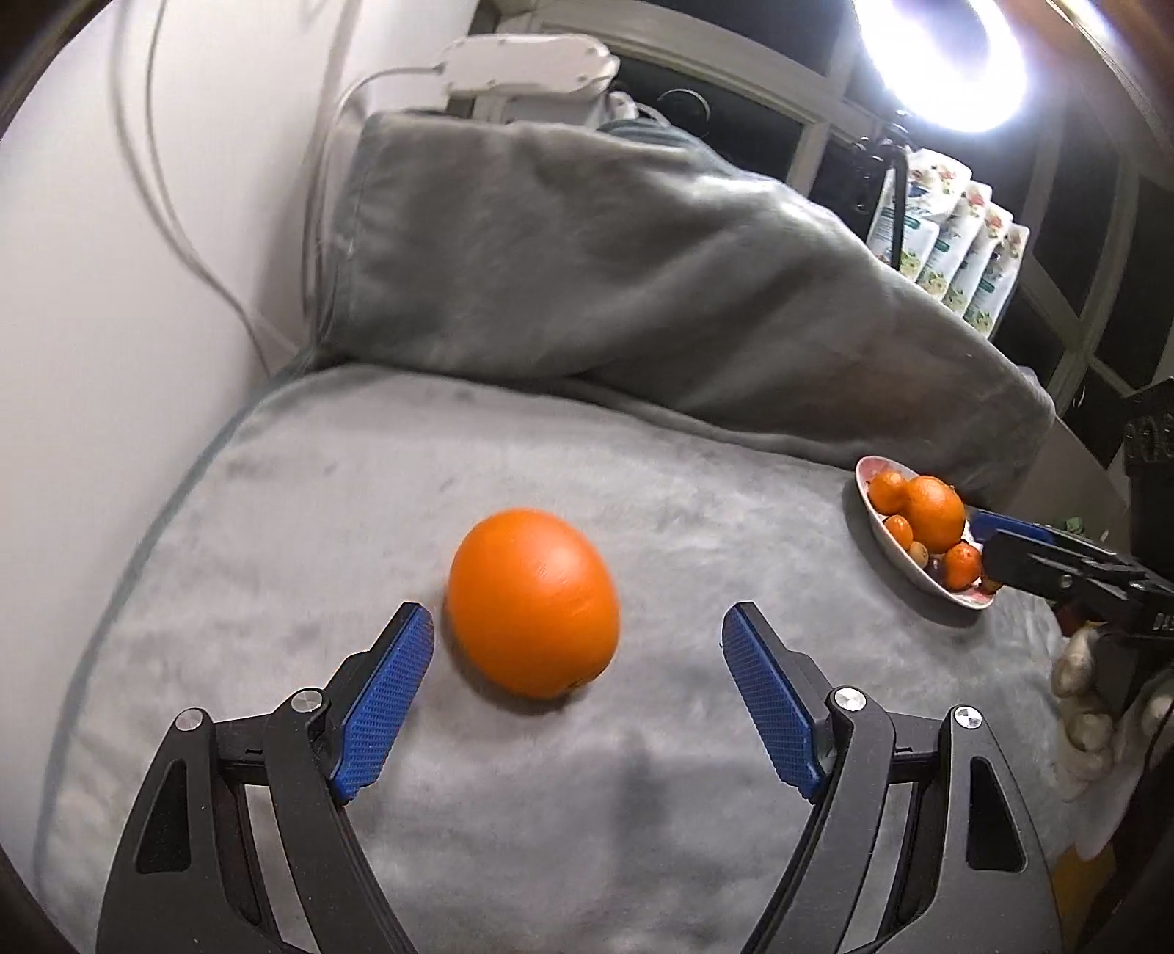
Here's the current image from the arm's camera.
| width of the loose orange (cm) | 6.3 |
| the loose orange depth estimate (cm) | 14.3 |
